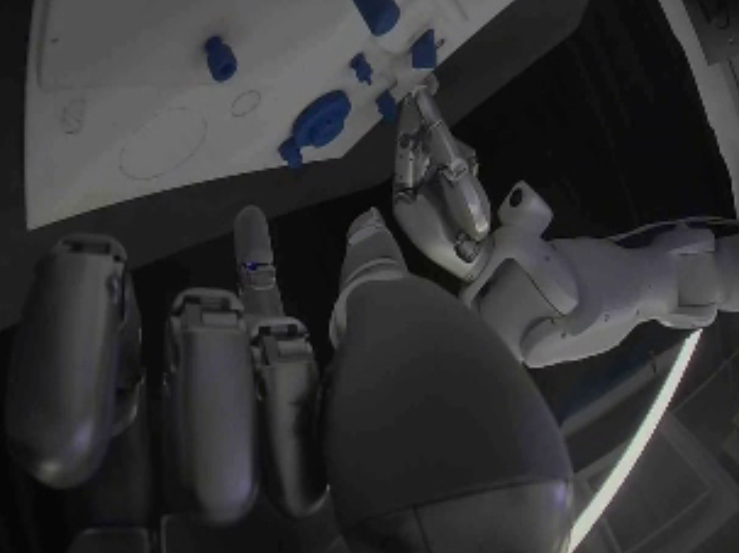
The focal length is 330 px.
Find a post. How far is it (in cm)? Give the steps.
Pixel: (318, 123)
Edge pixels: (281, 152), (348, 102)
Span in pixels = sqrt((348 - 281)^2 + (152 - 102)^2) = 84 px
Actual span: about 7.4 cm
Distance = focal length * actual span / span in pixels = 330 * 7.4 / 84 = 29.1 cm
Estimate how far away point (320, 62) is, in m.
0.224
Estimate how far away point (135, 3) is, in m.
0.089
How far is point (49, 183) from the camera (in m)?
0.145
